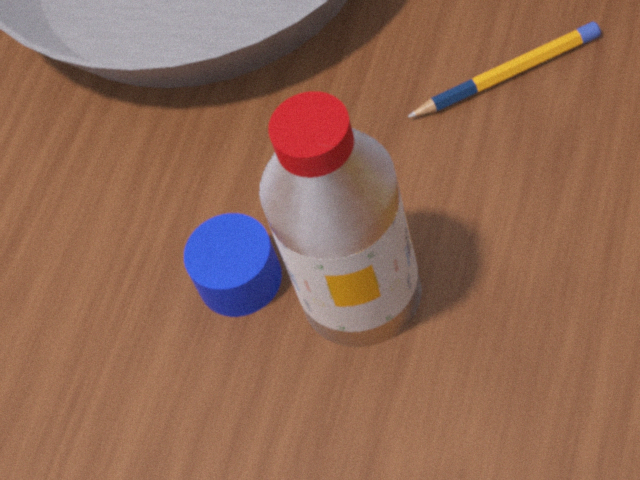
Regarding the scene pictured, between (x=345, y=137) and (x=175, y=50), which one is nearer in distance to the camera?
(x=345, y=137)

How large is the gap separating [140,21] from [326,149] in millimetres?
256

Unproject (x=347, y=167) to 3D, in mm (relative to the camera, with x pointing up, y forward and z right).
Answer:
(27, 473, 10)

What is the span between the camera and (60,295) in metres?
0.60

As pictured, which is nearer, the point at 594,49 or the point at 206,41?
the point at 594,49

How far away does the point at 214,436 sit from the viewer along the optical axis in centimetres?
54.9

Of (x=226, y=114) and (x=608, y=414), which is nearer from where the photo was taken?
(x=608, y=414)

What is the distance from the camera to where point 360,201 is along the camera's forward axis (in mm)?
480

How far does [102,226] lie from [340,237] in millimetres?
176

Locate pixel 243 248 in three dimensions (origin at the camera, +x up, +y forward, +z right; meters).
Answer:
(-0.004, 0.566, -0.034)

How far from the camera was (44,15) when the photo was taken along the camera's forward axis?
2.278 feet

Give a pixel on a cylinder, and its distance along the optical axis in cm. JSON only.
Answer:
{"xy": [233, 264], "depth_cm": 56.2}

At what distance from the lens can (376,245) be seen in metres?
0.50

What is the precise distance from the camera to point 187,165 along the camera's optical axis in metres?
0.63

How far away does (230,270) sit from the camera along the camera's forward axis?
0.56 metres

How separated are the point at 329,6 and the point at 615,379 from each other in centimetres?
22.9

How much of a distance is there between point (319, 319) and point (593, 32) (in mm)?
202

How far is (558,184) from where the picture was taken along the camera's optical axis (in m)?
0.58
